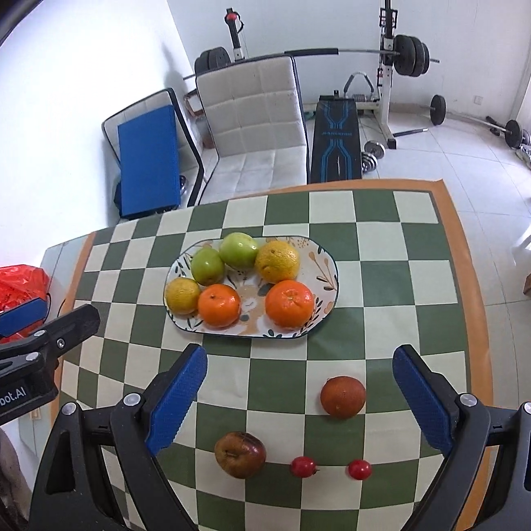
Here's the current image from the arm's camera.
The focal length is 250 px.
Prompt: Please work out how wide the bright orange at column 290, row 299 is.
[A] 28 mm
[B] 135 mm
[C] 62 mm
[D] 13 mm
Response: C

Prompt: Distance from the plate at column 317, row 271 to the bright orange at column 290, row 299?
[A] 81 mm
[B] 41 mm
Response: A

Prompt: I want to know how far the plate is from the camera.
[A] 374 mm
[B] 780 mm
Response: A

